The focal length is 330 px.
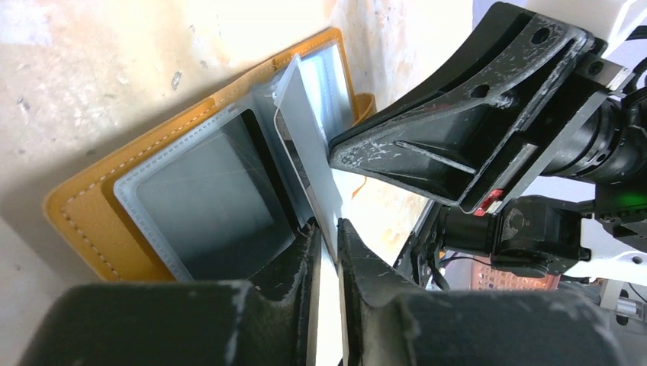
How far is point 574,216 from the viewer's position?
0.344 meters

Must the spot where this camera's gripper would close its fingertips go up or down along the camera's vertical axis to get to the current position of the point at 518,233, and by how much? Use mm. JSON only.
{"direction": "down", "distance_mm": 36}

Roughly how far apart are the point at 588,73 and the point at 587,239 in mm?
260

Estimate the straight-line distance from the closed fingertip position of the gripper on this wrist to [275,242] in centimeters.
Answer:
2.7

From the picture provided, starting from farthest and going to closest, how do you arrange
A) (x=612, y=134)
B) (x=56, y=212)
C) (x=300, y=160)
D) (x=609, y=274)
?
(x=609, y=274) → (x=612, y=134) → (x=300, y=160) → (x=56, y=212)

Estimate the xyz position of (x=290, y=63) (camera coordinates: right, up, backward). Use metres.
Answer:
(-0.017, 0.051, -0.141)

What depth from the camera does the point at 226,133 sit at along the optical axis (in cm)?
12.2

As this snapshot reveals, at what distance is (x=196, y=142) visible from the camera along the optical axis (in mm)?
111

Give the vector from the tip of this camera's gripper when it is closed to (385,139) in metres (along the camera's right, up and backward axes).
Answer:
(0.029, 0.041, -0.020)

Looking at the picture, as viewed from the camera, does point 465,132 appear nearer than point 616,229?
Yes

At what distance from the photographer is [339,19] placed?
188 millimetres

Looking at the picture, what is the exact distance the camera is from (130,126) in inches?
3.85

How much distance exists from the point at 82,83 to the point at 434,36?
1.119 feet

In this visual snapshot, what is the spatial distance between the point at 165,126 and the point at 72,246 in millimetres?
41

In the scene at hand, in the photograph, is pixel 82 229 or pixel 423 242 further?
pixel 423 242

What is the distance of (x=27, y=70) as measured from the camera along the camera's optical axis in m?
0.077

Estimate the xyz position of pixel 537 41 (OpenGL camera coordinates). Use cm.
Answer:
(9.6, 6.5, -15.0)

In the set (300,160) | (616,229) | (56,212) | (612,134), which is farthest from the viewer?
(616,229)

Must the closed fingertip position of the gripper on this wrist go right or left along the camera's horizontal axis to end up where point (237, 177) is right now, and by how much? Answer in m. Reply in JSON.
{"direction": "left", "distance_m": 0.036}

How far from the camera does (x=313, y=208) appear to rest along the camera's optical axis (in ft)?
0.475

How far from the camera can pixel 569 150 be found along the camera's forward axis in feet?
0.604

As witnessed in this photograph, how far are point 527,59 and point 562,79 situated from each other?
21 millimetres

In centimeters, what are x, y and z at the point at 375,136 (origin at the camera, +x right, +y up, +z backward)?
(2.4, 2.3, -16.7)

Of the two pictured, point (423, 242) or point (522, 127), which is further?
point (423, 242)

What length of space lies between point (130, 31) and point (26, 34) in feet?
0.080

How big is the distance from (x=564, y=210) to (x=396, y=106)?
0.943 ft

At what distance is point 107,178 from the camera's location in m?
0.089
